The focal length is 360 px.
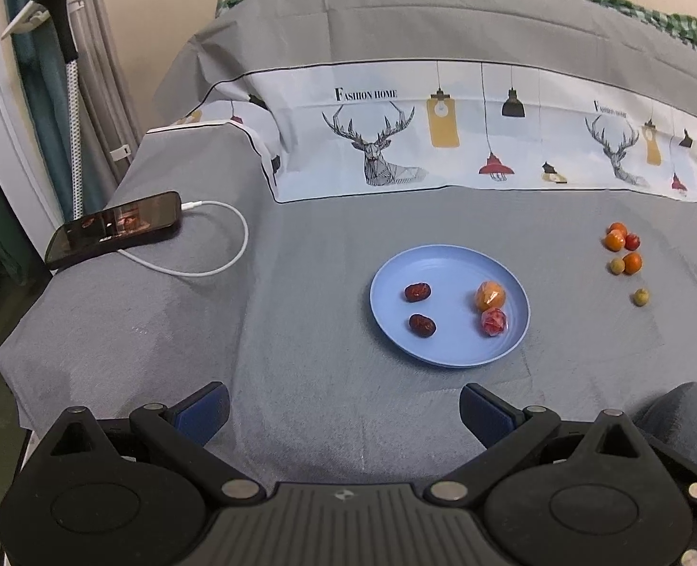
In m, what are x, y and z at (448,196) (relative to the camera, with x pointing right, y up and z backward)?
(0.181, 0.158, -0.613)

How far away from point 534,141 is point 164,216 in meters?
0.73

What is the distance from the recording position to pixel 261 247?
0.52 meters

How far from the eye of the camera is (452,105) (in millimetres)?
654

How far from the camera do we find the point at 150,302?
0.27 meters

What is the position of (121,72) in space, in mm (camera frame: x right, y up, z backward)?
(-655, 624, -738)

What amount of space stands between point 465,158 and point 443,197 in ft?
0.46

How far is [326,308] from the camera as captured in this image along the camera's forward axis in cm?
44.6

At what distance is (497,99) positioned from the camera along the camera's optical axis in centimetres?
63.9

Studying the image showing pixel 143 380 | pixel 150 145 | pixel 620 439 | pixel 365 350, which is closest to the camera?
pixel 620 439

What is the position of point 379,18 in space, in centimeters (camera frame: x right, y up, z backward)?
(6.4, 54.2, -57.4)

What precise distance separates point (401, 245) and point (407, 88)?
368 millimetres

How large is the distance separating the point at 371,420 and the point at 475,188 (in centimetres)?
48.4

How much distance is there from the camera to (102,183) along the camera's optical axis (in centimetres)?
72.9

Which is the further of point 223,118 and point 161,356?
point 223,118

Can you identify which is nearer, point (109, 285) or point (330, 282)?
point (109, 285)

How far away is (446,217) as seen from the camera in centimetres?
56.8

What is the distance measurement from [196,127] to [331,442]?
0.51 metres

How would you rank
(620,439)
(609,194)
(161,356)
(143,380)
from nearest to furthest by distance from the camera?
1. (620,439)
2. (143,380)
3. (161,356)
4. (609,194)

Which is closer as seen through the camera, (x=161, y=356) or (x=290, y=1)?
(x=161, y=356)

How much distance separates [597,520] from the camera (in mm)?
40

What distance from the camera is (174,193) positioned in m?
0.35

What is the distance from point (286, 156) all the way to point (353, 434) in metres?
0.54
